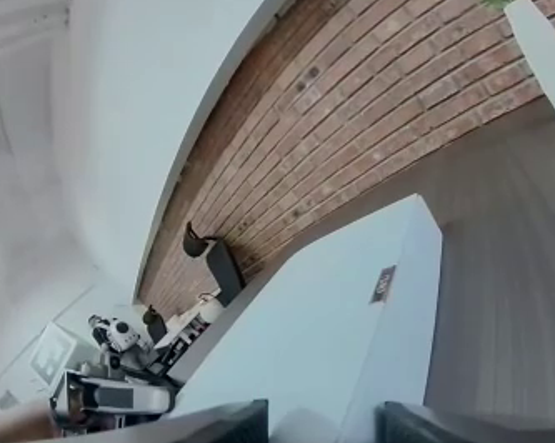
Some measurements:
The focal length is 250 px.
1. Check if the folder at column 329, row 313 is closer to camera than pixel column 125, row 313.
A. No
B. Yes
B.
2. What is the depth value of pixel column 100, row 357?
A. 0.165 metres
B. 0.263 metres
B.
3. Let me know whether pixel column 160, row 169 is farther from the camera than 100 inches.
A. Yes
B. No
B.
